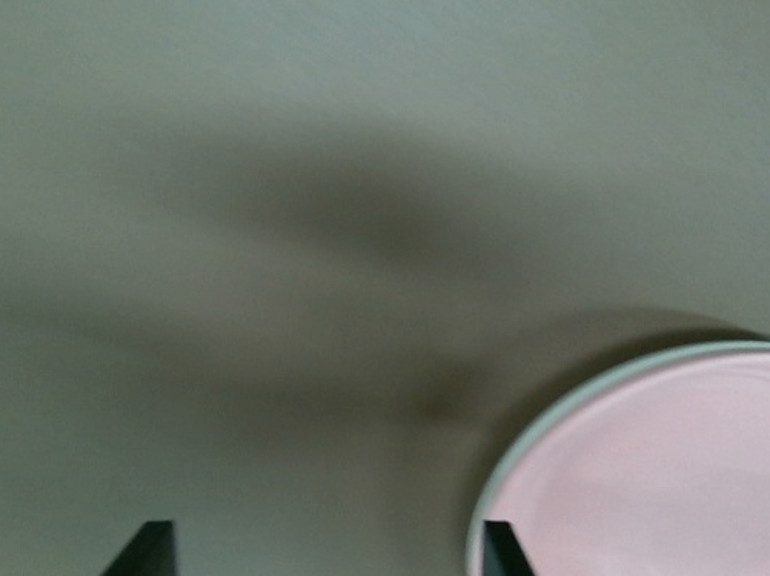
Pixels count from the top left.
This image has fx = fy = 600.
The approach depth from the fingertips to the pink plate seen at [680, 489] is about 9.4 centimeters.
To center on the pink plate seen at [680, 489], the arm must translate right.
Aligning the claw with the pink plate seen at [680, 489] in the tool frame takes 14.8 centimeters right and 2.3 centimeters down.
